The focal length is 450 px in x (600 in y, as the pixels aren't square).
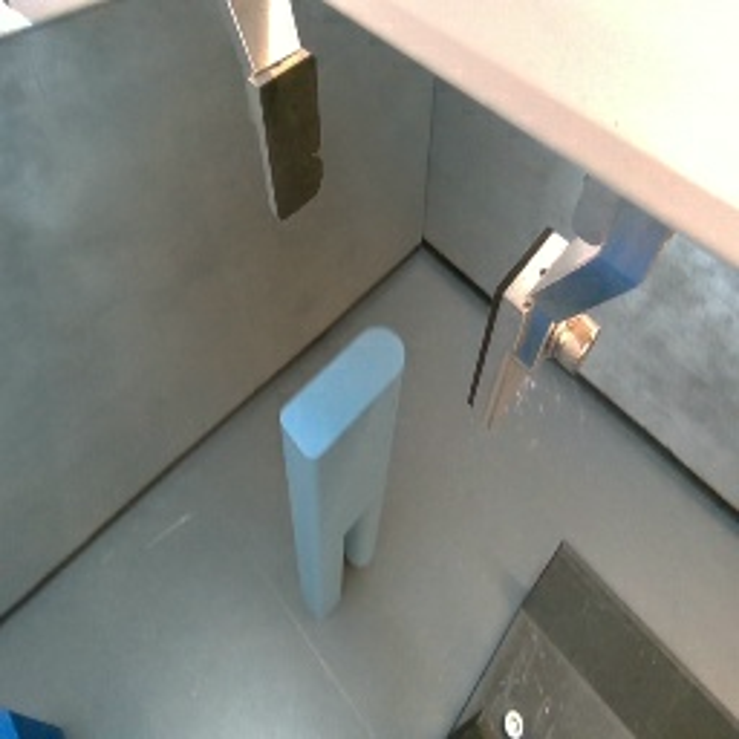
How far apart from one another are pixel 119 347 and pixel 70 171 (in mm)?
83

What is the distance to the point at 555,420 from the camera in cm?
34.5

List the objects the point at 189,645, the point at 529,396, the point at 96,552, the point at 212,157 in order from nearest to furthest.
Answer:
1. the point at 189,645
2. the point at 96,552
3. the point at 212,157
4. the point at 529,396

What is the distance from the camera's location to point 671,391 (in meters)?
0.326

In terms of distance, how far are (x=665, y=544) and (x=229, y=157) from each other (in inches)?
14.21

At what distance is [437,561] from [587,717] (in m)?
0.102

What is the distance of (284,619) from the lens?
0.269m

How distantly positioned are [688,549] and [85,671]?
1.253 feet

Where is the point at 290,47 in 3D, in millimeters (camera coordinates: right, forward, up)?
(-21, 131, 71)

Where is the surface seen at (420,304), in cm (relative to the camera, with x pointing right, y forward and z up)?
(5.2, 39.4, 4.2)

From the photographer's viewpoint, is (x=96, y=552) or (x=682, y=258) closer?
(x=96, y=552)

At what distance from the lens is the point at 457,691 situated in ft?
0.839

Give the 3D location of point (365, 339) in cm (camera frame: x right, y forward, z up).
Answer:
(0.2, 17.6, 0.9)

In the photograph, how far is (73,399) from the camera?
27.0 centimetres

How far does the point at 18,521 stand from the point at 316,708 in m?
0.189

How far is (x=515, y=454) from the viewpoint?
32.9cm

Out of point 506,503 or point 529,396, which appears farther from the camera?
point 529,396

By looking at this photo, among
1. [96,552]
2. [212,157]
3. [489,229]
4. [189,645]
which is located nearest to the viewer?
[189,645]

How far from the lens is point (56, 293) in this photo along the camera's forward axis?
263 mm

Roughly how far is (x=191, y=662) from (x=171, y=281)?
0.583 feet

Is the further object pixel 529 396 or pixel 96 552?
pixel 529 396

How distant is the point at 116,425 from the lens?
0.284 m

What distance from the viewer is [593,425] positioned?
1.130 feet
